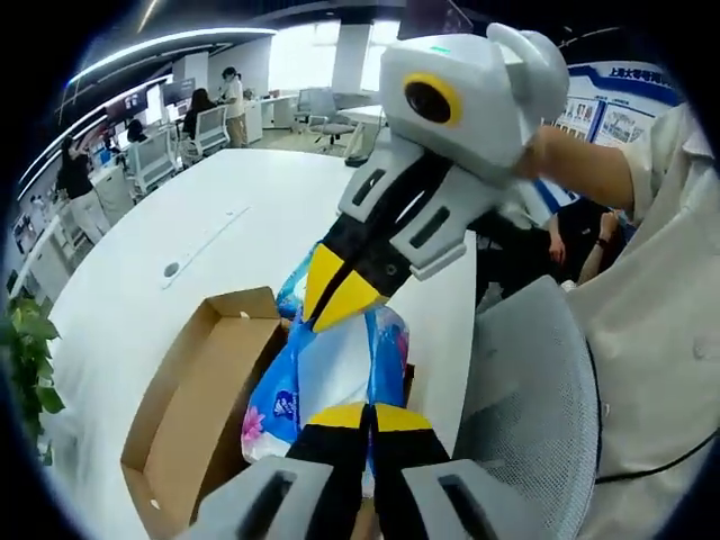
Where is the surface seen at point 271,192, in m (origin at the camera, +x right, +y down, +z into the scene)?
(-0.276, -0.278, 0.577)

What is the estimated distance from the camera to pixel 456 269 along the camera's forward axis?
467mm

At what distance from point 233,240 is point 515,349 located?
0.569m

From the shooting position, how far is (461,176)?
0.105 meters

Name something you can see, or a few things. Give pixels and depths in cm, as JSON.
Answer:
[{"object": "blue-and-white soft plastic pack", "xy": [326, 377], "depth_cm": 12.7}]

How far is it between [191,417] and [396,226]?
0.933 feet

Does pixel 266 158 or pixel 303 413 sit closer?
pixel 303 413

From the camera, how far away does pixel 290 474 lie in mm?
49

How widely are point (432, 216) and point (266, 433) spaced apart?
14.8 cm

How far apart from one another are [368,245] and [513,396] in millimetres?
302

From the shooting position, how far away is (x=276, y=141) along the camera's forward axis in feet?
9.786

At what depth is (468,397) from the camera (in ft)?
1.076

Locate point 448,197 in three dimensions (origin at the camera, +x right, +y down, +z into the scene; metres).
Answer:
(0.039, -0.048, 0.109)

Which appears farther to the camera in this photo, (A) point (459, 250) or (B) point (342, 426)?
(A) point (459, 250)

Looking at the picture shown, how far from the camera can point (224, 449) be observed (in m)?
0.159

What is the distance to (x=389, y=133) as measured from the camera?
118 mm

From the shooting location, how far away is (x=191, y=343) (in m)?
0.263

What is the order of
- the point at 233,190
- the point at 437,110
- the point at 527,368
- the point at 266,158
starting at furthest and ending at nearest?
the point at 266,158, the point at 233,190, the point at 527,368, the point at 437,110
